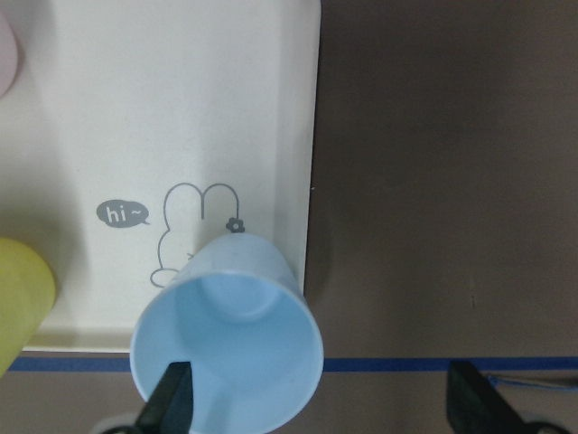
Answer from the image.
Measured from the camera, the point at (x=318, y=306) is 0.259 m away.
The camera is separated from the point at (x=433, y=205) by 0.246 m.
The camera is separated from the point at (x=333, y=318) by 0.262 m.
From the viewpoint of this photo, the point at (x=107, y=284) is 0.246 m away.
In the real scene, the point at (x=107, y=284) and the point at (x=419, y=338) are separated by 0.195 m, point to point.
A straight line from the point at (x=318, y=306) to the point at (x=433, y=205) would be 0.092 m long.
